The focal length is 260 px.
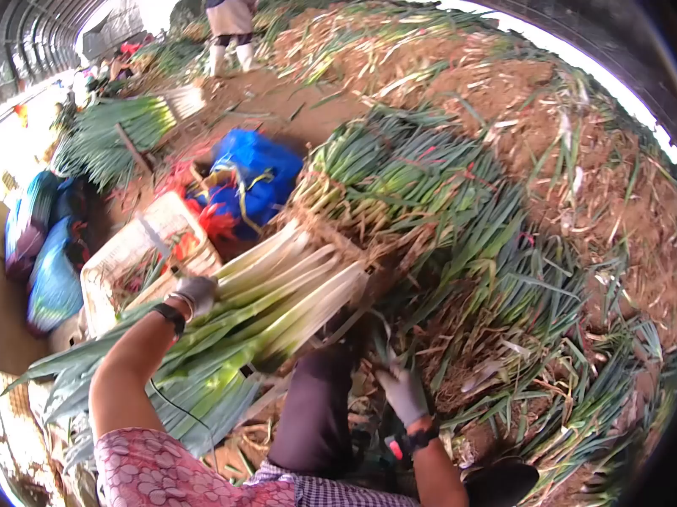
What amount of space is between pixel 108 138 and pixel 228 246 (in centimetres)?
113.3

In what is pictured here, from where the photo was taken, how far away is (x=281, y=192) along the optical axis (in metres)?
1.028

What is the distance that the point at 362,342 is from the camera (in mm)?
789

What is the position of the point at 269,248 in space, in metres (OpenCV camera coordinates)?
(-0.165, -0.012, 0.609)

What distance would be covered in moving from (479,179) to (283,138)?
1.030 meters

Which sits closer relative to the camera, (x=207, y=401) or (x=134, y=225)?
(x=207, y=401)

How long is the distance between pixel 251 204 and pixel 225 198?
0.433 ft

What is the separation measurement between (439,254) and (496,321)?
33.9 centimetres

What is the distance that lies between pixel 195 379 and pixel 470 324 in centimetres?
79.2

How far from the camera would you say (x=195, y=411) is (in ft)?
1.132

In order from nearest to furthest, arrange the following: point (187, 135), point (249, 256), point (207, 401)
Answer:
point (207, 401) < point (249, 256) < point (187, 135)

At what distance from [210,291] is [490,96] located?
1.563 m

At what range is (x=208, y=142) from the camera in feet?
4.488

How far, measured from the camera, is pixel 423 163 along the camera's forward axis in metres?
1.000

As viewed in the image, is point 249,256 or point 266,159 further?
point 266,159

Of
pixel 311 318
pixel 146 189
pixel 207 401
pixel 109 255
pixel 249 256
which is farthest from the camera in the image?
pixel 146 189

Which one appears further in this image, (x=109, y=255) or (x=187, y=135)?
(x=187, y=135)

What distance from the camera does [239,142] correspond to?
1.104 meters

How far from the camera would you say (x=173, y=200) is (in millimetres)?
796

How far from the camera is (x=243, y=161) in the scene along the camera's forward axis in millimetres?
935

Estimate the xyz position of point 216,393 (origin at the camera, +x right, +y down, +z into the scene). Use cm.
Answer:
(-20.9, 25.3, 37.5)

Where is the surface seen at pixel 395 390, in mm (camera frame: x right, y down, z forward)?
(107, 247, 413)

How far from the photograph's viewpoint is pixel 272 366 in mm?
552
